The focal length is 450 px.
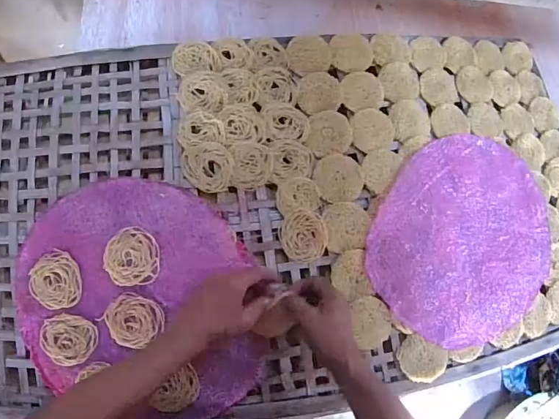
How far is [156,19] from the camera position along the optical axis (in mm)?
735

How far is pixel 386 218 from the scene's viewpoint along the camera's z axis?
2.204 ft

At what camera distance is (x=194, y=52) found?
0.688 m

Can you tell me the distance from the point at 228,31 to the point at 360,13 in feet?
0.874

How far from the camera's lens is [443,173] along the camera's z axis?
69.8cm

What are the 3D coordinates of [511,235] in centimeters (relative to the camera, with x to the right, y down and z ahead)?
(39.3, 5.5, 68.9)

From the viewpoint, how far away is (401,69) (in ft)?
2.428

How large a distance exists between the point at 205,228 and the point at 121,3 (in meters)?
0.459

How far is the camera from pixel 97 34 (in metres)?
0.706

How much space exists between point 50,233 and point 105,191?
101mm

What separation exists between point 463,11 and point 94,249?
0.844 metres

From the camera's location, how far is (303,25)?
762mm

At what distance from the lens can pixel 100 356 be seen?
54.2 cm

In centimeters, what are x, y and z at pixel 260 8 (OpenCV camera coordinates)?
(-3.1, -37.2, 77.7)

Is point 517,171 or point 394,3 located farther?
point 394,3

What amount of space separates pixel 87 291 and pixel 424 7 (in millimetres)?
823

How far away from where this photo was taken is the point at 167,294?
23.04 inches

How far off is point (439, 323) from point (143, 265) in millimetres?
441

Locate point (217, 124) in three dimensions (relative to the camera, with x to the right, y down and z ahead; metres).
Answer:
(-0.094, -0.129, 0.674)
